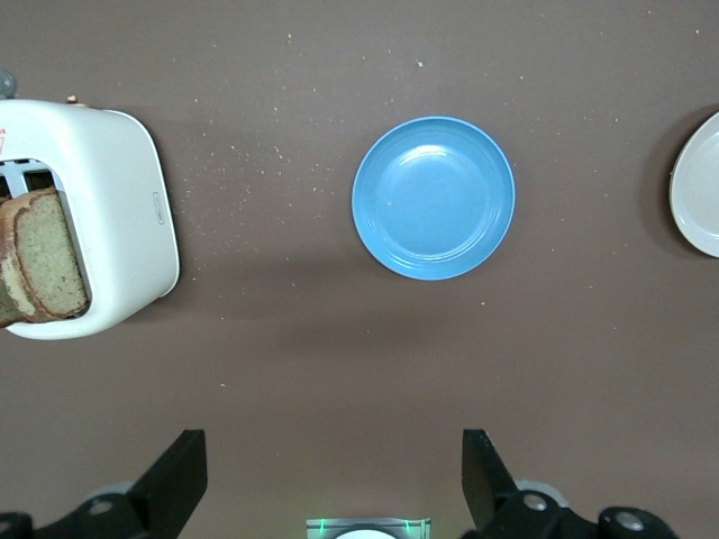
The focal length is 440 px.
What lateral correction lines the TCP up with the bread at <41, 277>? No need to be exact. Reply in plain English.
Close to 255 mm to the left.
how far is the toaster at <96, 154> off the gripper centerline, left or right? No need to be exact. Reply in plain English.
I'd say 239 mm to the left.
Should the end effector go left or right so it's aligned with the blue plate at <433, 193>? Reply in plain English.
Confirmed: right.
In the picture from the camera on the wrist, what's the up/down difference between the toaster and the gripper's direction line? No need to be exact. Reply in plain English.
Around 152 mm up, I think.
Quick one: depth of the blue plate? No need to be exact. Reply in plain English.
The depth is 543 mm.
Along the gripper's own up/down axis, how far is the blue plate from the gripper's pointing line? No need to be exact. Reply in plain English.
Shift 129 mm up to line up.
Robot, how far forward along the gripper's pointing direction is the toaster from your fingertips? No need to be exact. Reply in plain English.
Approx. 251 mm.
